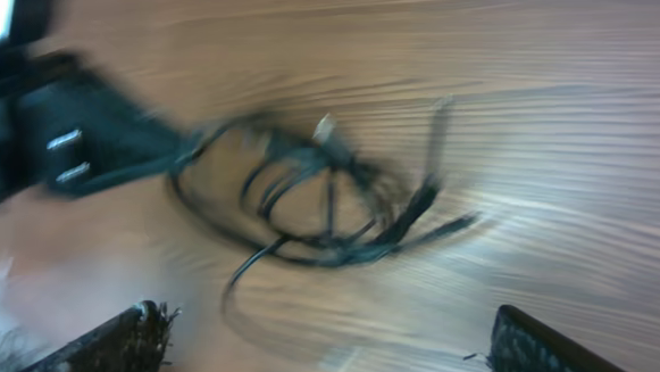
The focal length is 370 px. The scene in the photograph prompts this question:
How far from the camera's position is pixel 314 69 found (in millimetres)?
496

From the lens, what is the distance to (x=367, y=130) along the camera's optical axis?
0.451 metres

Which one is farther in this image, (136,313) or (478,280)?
(478,280)

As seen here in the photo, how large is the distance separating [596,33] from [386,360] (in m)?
0.400

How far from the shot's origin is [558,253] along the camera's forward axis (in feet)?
1.140

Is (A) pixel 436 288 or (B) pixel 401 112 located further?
(B) pixel 401 112

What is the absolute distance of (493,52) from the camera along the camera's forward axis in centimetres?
39.5

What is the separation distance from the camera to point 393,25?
0.451 m

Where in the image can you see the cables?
(314, 200)

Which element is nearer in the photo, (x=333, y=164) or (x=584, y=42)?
(x=584, y=42)

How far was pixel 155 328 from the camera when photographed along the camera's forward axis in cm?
8.9

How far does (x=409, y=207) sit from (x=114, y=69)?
62.6cm

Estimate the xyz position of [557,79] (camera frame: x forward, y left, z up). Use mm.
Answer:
(364, -228, 107)

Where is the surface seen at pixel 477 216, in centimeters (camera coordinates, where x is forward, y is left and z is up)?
(38.3, -15.5, -3.2)

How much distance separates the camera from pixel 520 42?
383 millimetres

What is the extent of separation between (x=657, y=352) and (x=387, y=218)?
264mm

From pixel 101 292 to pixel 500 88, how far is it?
699 millimetres

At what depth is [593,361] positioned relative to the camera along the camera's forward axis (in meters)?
0.065
